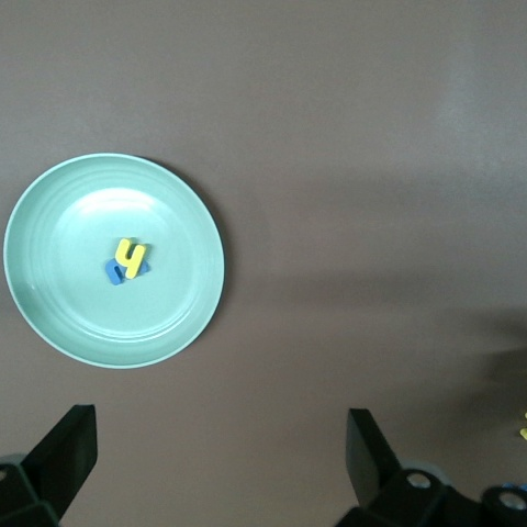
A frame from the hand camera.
Left or right: which lateral move takes the gripper away from the blue letter at <112, 273>? Format: JSON
Answer: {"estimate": "right"}
Are the fingertips left or right of the green plate at <60, 298> from this viewpoint? Format: JSON
Answer: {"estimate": "right"}
To increase the distance from the blue letter at <112, 273>, which vertical direction in the image should the gripper take? Format: JSON
Answer: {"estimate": "down"}
To move away from the green plate at <60, 298>, should the gripper go up or down in the image? Format: JSON
Answer: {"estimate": "down"}
